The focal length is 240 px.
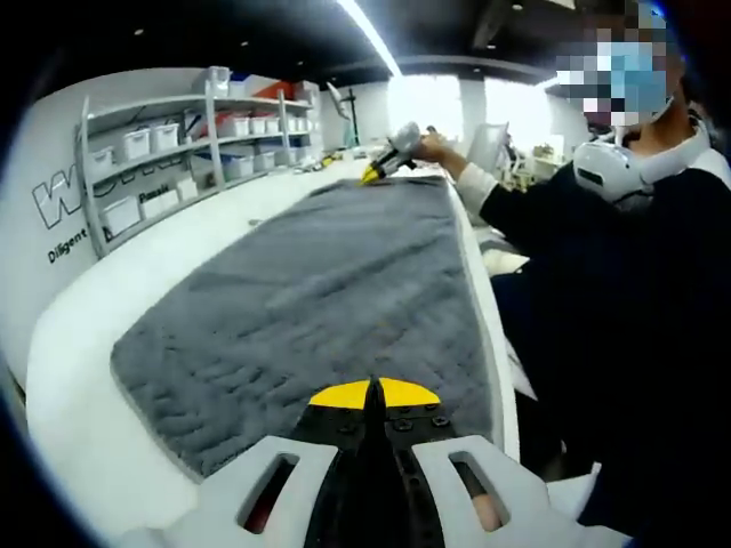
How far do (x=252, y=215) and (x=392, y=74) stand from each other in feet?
19.312

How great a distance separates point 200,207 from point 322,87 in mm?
5512

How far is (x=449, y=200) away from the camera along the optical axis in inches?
16.49

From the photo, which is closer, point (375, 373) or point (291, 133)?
point (375, 373)

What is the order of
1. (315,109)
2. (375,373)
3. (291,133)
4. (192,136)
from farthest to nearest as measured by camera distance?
(315,109) → (291,133) → (192,136) → (375,373)

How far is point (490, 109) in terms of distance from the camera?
154.14 inches

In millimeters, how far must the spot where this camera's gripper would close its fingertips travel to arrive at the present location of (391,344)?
28

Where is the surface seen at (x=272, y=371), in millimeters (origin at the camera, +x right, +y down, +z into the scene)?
(-60, 61, 132)

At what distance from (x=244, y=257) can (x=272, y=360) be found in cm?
18.4

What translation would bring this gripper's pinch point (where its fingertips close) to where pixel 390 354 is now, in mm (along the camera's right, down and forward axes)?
(15, -2, 15)

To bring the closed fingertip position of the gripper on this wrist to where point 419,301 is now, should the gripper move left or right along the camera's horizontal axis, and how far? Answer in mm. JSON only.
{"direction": "right", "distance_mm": 40}

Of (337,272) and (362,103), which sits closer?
(337,272)

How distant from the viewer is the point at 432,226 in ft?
0.998

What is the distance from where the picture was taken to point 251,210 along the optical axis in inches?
21.23

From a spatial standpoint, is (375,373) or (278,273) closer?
(375,373)

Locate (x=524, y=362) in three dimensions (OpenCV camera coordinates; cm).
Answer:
(15.6, 9.0, 19.6)

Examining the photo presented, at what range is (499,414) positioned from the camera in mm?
94

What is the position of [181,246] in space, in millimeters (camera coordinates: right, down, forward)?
(-390, -56, 386)

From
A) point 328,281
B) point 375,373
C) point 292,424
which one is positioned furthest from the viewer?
point 328,281

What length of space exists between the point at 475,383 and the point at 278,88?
5.277 metres

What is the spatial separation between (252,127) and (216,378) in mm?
3450

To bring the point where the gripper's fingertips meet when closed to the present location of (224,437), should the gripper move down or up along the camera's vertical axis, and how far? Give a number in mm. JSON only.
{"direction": "down", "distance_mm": 38}

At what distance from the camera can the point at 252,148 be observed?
3289 mm

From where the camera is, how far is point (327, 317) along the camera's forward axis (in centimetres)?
17.2

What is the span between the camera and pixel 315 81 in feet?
13.542

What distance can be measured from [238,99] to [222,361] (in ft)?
10.981

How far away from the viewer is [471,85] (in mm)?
3817
